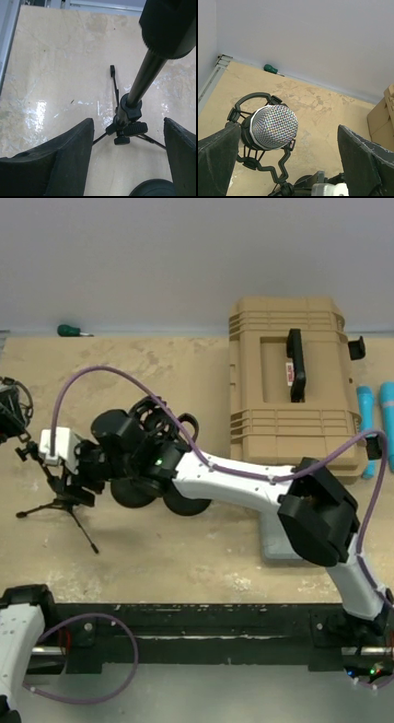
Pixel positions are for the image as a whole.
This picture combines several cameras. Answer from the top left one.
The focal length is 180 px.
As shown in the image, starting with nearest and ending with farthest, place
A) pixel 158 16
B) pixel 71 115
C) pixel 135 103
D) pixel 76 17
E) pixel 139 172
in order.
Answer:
pixel 158 16
pixel 135 103
pixel 139 172
pixel 71 115
pixel 76 17

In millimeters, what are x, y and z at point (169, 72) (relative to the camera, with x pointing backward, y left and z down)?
(-330, -140, -49)

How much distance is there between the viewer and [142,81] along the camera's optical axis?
0.104 m

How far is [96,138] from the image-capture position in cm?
29.5

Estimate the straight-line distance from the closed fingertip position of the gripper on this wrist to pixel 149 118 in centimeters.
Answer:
17.1

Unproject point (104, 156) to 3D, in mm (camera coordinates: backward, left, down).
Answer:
(-286, -11, 94)

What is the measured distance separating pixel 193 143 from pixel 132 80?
0.251m

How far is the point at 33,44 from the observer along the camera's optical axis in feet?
1.156

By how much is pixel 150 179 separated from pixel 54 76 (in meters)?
0.239

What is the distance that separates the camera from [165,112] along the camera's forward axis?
1.003ft

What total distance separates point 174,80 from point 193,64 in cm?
6.0

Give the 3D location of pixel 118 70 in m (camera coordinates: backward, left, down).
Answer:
(-0.333, -0.039, -0.052)

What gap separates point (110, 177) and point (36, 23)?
1.028ft

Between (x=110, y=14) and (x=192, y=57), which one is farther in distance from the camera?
(x=110, y=14)

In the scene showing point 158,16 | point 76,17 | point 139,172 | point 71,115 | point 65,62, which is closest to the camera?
point 158,16

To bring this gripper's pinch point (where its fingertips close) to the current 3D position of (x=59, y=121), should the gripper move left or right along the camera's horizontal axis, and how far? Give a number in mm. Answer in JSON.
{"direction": "left", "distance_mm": 86}

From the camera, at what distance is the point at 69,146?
0.093m

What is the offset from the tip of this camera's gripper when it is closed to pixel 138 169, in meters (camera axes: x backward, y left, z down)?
(-0.132, -0.040, 0.087)

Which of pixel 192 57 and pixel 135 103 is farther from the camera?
pixel 192 57

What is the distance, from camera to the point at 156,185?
25.9 cm

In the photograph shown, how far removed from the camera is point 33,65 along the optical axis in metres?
0.339

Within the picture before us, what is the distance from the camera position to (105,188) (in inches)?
10.70

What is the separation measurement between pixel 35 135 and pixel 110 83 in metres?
0.150

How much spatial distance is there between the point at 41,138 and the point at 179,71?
276mm

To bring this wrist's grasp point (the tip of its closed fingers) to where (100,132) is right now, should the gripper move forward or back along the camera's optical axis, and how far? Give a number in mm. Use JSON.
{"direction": "forward", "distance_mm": 152}

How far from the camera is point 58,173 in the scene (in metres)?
0.079

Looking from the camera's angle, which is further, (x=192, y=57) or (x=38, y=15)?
(x=38, y=15)
